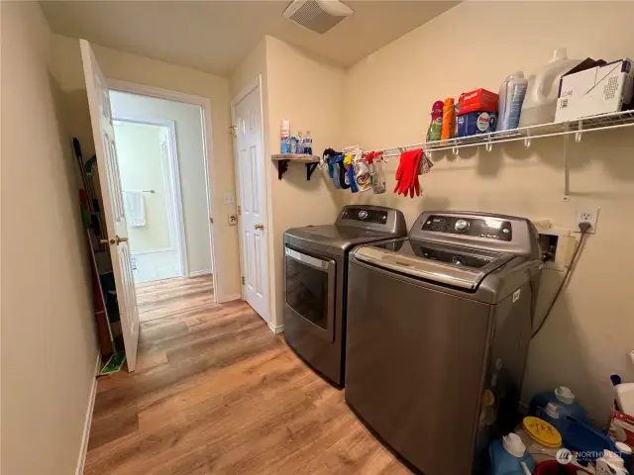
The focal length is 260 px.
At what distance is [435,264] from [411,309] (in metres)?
0.20

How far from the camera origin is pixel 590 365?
4.06 feet

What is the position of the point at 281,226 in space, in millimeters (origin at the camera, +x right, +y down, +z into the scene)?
(-286, -93, 2145)

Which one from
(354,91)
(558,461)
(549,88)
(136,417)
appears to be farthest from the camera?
(354,91)

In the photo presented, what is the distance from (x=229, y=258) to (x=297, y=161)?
140 centimetres

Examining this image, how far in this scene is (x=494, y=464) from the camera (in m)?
0.99

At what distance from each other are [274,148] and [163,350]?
1.80m

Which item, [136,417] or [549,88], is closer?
[549,88]

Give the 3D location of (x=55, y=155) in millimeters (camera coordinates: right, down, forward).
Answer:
(-1450, -454, 1463)

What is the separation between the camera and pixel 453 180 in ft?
5.53

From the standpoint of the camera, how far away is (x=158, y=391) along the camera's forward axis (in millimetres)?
1647

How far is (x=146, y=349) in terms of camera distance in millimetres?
2074

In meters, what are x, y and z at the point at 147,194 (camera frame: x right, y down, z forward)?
(-3.08, -0.78, 4.78)

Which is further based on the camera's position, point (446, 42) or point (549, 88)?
point (446, 42)

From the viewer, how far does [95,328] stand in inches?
76.0

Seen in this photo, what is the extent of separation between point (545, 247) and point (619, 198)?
33 centimetres

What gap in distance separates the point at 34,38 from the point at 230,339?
86.4 inches

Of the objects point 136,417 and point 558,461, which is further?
point 136,417

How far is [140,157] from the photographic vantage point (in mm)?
4641

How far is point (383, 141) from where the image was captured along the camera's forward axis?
2.09 meters

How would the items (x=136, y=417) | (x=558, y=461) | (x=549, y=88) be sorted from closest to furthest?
(x=558, y=461) → (x=549, y=88) → (x=136, y=417)

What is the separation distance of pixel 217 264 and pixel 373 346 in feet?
6.85

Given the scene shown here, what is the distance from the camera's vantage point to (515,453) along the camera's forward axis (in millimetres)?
962
